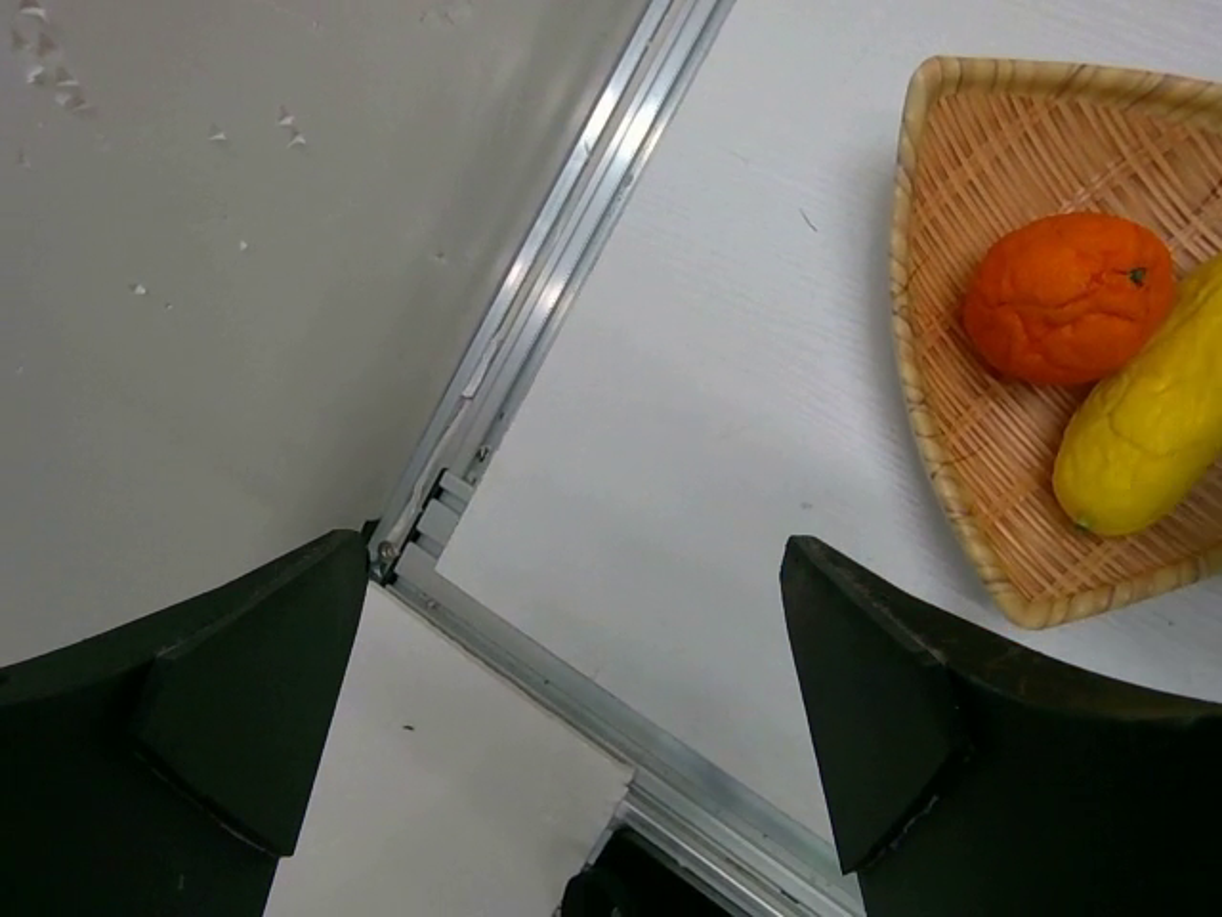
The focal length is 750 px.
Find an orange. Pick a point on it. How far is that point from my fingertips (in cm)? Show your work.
Where the fingertips would meet: pixel (569, 550), depth ≈ 14.9 cm
Orange: pixel (1066, 297), depth ≈ 26.4 cm
Forward = object depth - fingertip depth = 26.4 - 14.9 = 11.5 cm
Right of the fingertips ≈ 17.2 cm
Down from the fingertips ≈ -7.7 cm
Straight-line distance = sqrt(forward^2 + right^2 + down^2) = sqrt(11.5^2 + 17.2^2 + (-7.7)^2) = 22.1 cm
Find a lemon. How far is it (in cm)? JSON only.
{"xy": [1146, 430], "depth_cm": 26.9}
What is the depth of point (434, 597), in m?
0.428
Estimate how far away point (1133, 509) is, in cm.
27.7
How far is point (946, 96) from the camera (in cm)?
29.0
